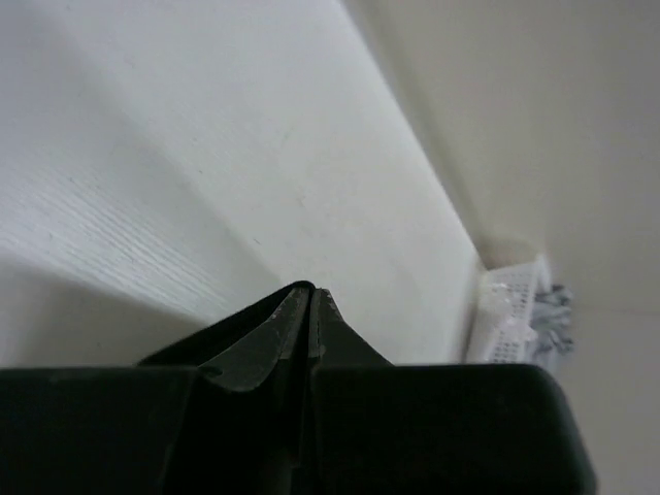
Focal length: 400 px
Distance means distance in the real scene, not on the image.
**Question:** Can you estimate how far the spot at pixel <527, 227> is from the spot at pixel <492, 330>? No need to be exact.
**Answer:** 19 cm.

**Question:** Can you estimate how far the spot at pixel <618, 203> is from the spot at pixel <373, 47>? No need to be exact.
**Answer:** 41 cm.

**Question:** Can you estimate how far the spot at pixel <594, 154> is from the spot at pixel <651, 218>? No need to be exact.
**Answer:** 15 cm.

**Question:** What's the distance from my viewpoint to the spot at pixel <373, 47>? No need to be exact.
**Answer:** 47 cm.

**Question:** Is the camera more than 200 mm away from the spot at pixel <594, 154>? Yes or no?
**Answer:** Yes.

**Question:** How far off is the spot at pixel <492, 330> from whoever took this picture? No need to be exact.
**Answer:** 73 cm.

